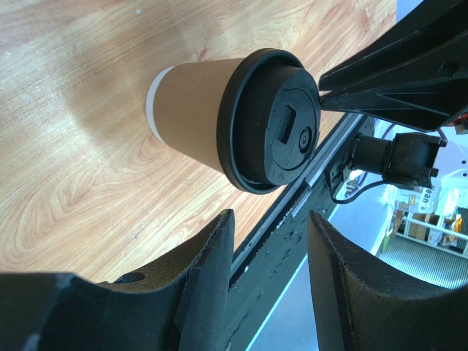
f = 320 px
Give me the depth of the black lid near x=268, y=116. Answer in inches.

6.4 inches

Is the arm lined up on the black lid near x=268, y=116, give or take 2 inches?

Yes

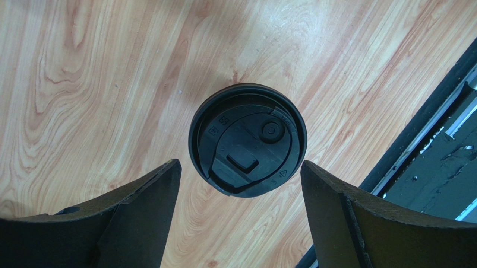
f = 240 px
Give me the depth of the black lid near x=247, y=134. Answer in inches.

6.5 inches

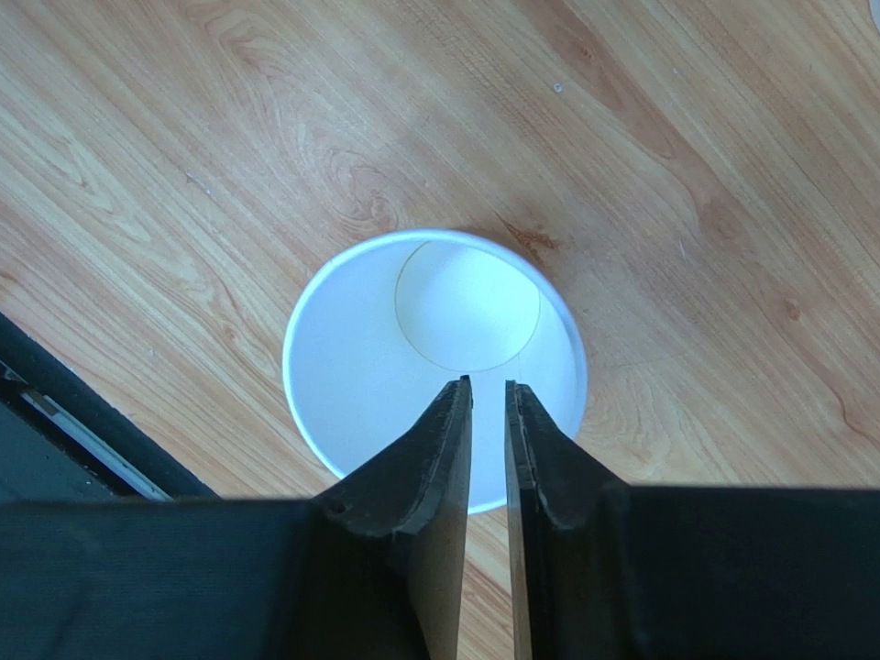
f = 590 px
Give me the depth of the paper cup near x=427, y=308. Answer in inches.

10.0 inches

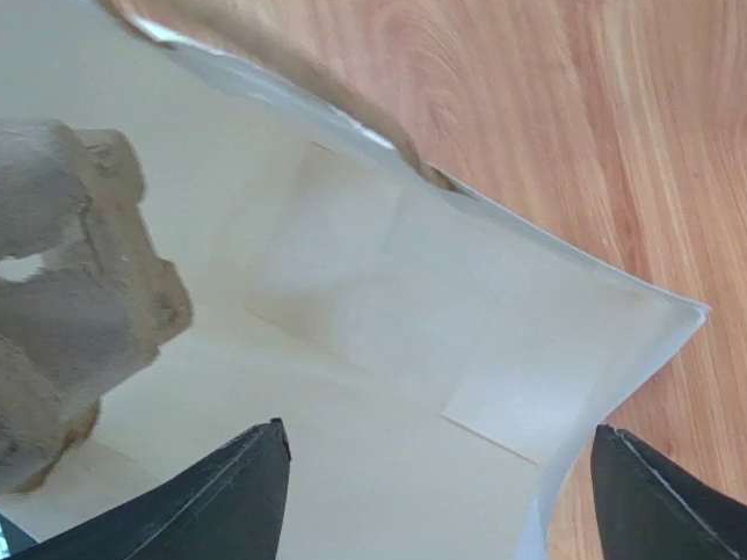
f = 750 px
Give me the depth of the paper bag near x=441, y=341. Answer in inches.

16.8 inches

